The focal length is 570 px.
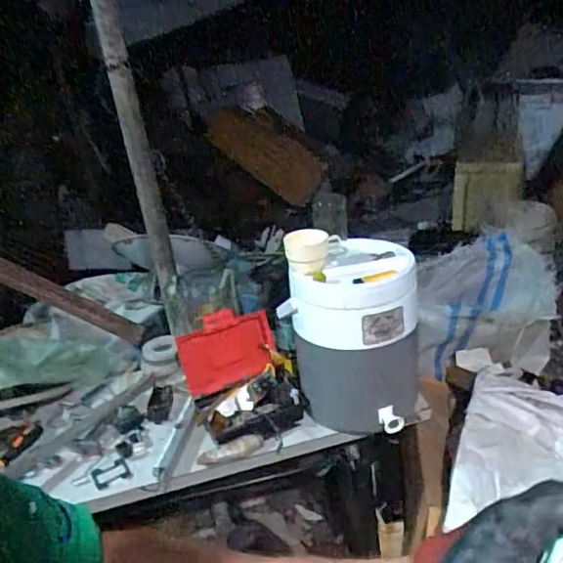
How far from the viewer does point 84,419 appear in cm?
116.1

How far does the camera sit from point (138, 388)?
47.95 inches

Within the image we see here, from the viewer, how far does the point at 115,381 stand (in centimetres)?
126.2

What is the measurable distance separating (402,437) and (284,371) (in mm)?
268

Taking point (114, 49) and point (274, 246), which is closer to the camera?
point (114, 49)

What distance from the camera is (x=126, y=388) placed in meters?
1.235

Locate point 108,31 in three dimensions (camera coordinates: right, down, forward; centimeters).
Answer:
(-32.2, -46.6, 105.6)

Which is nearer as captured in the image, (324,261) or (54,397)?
(324,261)

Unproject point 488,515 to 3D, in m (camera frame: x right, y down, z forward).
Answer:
(0.106, 0.120, 0.289)

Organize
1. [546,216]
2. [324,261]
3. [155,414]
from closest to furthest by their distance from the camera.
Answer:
[324,261], [155,414], [546,216]

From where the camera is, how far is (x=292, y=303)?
1.000 m

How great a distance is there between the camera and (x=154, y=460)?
41.43 inches

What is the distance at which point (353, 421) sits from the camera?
1.069m

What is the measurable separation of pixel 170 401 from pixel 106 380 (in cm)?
19.6

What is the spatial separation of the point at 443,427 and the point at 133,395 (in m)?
0.772

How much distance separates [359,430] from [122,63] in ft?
2.764

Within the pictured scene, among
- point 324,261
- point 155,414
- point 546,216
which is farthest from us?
point 546,216

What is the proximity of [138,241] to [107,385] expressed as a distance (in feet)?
2.282

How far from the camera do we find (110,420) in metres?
1.149

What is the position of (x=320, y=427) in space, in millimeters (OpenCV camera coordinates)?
(74, 279, 1082)

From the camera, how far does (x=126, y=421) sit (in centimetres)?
114.2

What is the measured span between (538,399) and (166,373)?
0.822m

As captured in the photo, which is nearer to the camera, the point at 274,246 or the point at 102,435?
the point at 102,435
